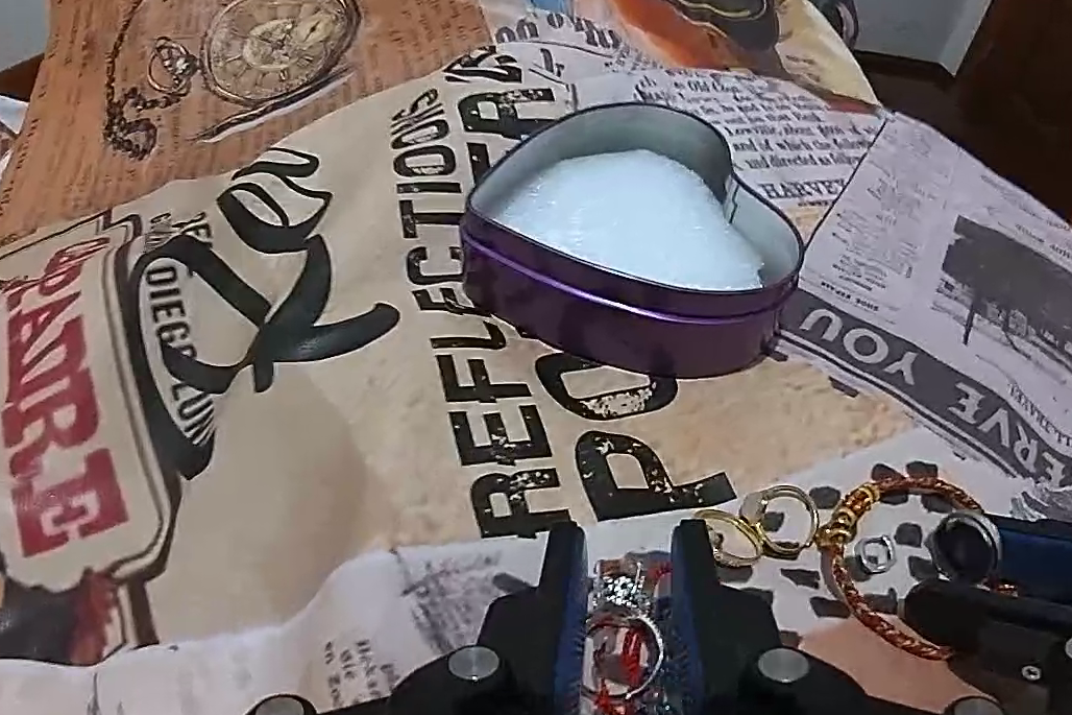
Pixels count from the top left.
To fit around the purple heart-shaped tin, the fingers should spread 9.7 centimetres.
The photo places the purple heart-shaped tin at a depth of 17.6 centimetres.
